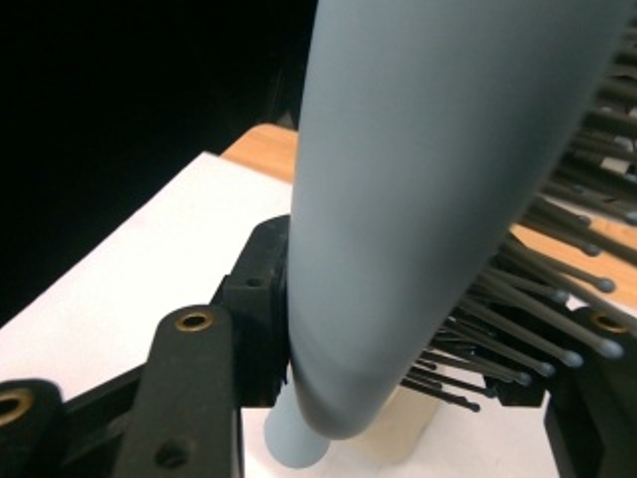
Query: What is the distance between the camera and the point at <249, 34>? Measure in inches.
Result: Somewhere near 55.1 inches.
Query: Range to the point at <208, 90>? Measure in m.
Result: It's about 1.330 metres away.
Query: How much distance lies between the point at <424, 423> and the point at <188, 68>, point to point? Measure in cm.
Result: Just about 121.2 centimetres.
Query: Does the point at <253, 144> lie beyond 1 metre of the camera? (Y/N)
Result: N
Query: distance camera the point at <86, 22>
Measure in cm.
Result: I'd say 98.1 centimetres.
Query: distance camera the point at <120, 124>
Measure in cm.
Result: The point at <120, 124> sits about 112.7 centimetres away.
